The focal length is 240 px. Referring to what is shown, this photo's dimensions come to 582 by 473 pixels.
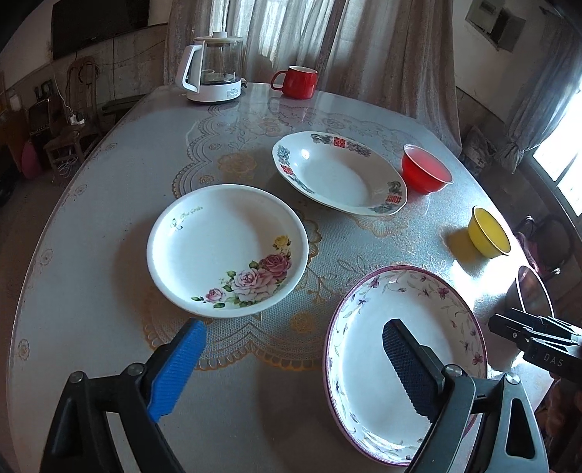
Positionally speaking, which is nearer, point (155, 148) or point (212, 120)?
point (155, 148)

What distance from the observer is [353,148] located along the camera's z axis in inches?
14.73

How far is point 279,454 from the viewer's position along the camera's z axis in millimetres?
124

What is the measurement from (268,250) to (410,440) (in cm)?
23.9

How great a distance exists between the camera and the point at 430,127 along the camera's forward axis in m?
1.499

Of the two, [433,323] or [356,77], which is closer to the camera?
[433,323]

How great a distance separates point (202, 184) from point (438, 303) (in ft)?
1.075

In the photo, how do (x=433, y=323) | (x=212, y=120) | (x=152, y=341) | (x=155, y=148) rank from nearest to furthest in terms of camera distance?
1. (x=152, y=341)
2. (x=433, y=323)
3. (x=155, y=148)
4. (x=212, y=120)

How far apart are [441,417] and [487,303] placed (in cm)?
34.1

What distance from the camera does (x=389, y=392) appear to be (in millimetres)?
165

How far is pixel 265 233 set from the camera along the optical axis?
0.249 meters

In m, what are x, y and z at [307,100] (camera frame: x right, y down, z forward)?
(0.045, -0.381, 0.578)

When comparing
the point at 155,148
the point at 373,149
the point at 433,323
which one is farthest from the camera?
the point at 373,149

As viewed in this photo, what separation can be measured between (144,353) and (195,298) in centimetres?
6.9

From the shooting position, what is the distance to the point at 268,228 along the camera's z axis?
251 mm

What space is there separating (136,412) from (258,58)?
183.0 centimetres

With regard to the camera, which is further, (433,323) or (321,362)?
(433,323)

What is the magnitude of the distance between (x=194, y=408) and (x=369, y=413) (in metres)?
0.146

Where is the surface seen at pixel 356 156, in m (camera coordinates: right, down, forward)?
(0.109, -0.135, 0.369)

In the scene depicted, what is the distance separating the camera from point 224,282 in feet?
0.677

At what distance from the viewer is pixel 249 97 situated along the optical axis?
0.521 metres

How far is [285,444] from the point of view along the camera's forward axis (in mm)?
131

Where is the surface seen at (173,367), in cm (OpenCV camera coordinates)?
(-4.7, 5.0, 7.4)
